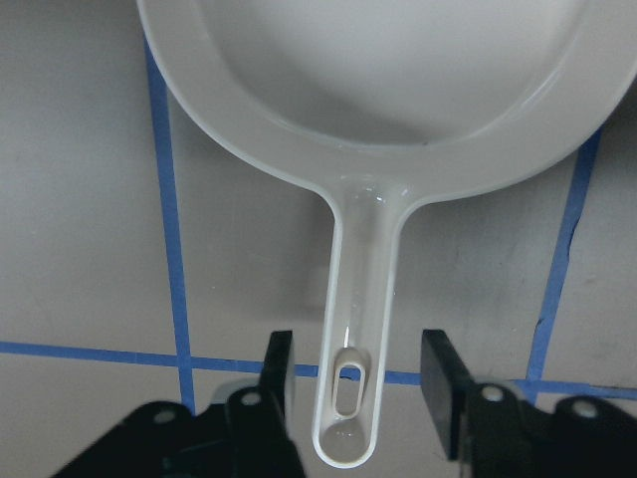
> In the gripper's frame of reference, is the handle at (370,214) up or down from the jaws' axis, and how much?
3.8 centimetres up
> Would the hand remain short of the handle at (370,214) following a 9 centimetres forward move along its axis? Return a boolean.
False
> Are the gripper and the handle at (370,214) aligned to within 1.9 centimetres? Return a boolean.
False
